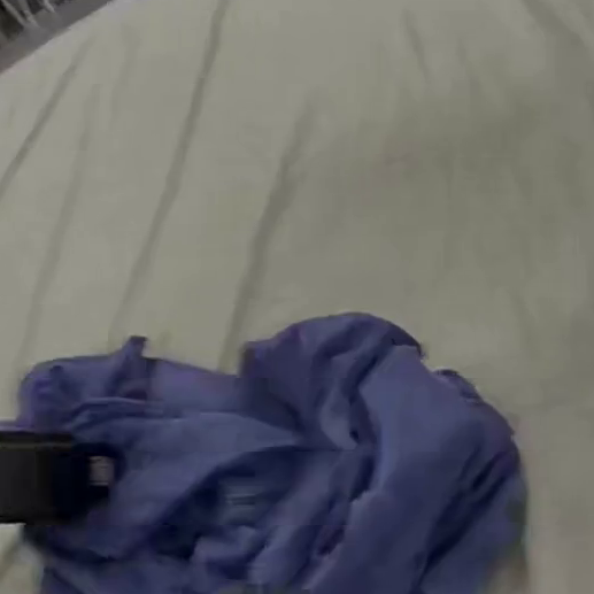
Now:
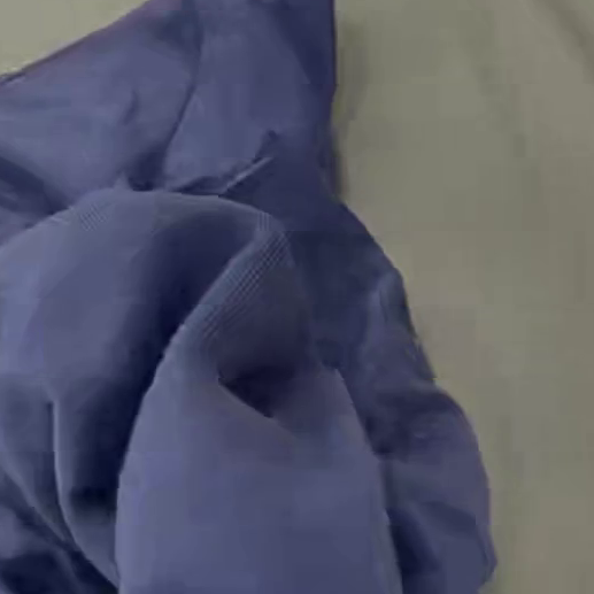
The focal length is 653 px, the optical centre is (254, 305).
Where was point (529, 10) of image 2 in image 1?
out of view
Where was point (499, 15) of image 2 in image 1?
out of view
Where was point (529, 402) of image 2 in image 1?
out of view
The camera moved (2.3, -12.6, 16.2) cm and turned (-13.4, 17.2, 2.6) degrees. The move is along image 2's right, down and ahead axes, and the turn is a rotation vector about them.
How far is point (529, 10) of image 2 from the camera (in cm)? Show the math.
Match in image 1: out of view, so can't triangulate
Depth by eye ≈ 22.7 cm
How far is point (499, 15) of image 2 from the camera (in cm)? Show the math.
Match in image 1: out of view, so can't triangulate
Depth by eye ≈ 23.0 cm
